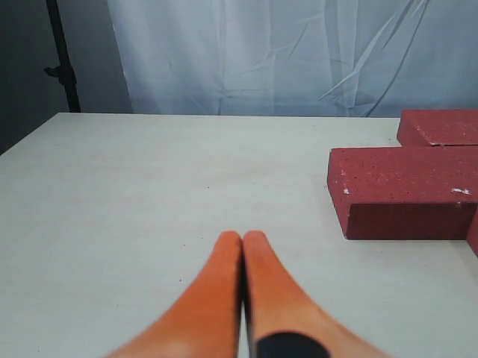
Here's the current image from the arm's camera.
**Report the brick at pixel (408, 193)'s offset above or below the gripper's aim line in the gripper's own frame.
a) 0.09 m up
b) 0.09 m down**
b)

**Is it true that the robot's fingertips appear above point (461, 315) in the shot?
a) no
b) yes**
b)

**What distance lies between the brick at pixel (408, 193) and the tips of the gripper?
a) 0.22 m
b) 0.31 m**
b)

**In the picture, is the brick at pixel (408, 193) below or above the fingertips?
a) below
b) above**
b)

